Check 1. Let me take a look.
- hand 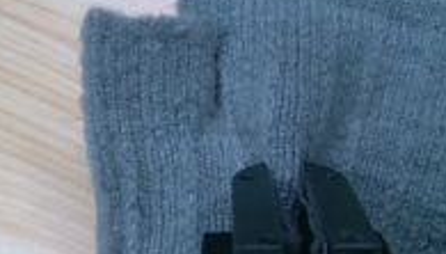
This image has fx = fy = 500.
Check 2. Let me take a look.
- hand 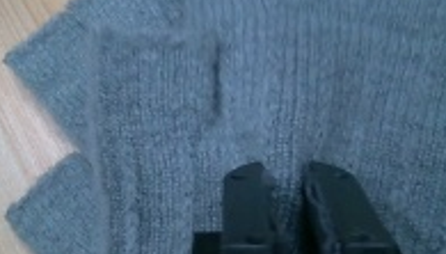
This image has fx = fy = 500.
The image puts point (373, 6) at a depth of 124 mm.
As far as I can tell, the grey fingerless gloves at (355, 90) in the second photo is 119 mm from the camera.
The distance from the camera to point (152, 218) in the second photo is 121 mm.
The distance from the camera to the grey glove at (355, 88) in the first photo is 143 mm.
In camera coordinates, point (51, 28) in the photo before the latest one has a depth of 206 mm.
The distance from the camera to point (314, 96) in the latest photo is 116 mm.
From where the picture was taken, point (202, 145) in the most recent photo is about 122 mm away.
